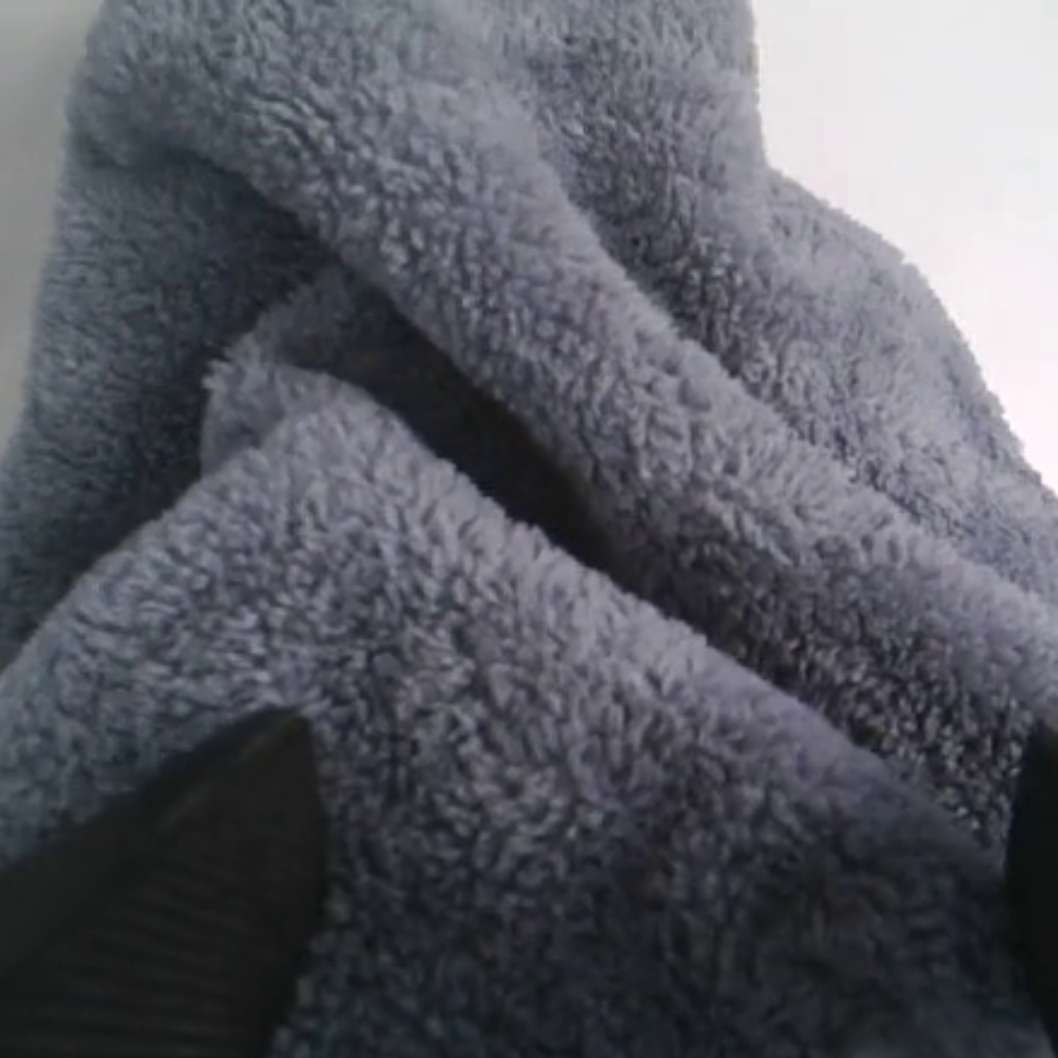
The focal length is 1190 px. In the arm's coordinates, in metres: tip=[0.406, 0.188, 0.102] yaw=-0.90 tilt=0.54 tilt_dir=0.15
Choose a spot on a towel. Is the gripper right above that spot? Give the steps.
Towel: at (475, 422)
Going straight down, the gripper lands at: (669, 863)
Error right in the picture ≈ -0.016 m
Error up in the picture ≈ 0.049 m
Picture right, in the arm's axes = (cos(yaw), sin(yaw)) = (cos(-0.90), sin(-0.90)) = (0.622, -0.783)
Picture up, in the arm's axes = (-sin(yaw), cos(yaw)) = (0.783, 0.622)
Move = error right · picture right + error up · picture up = -0.016 · (0.622, -0.783) + 0.049 · (0.783, 0.622) = (0.028, 0.043) m
Target = tip + move = (0.406, 0.188) + (0.028, 0.043) = (0.434, 0.231) m
Length of the move = √(0.028² + 0.043²) = 0.051 m
Lined up (within 0.02 m)? 0.051 ≥ 0.02, so no
